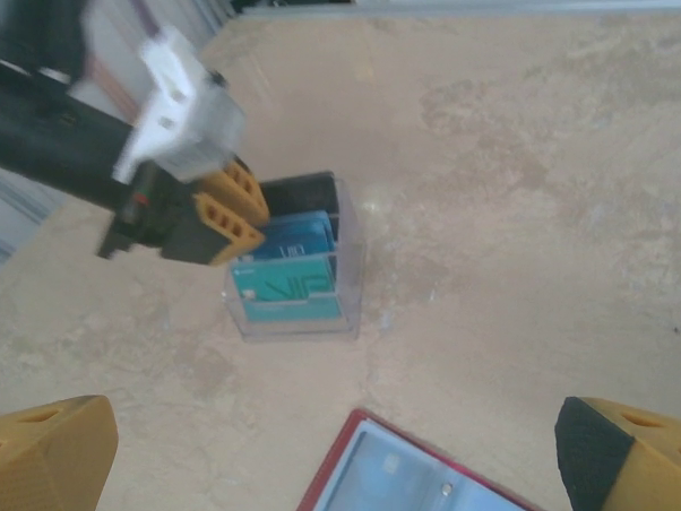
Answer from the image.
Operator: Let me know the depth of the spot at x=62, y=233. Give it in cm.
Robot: 59 cm
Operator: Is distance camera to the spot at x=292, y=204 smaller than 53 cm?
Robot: yep
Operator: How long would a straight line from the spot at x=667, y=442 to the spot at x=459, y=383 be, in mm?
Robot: 250 mm
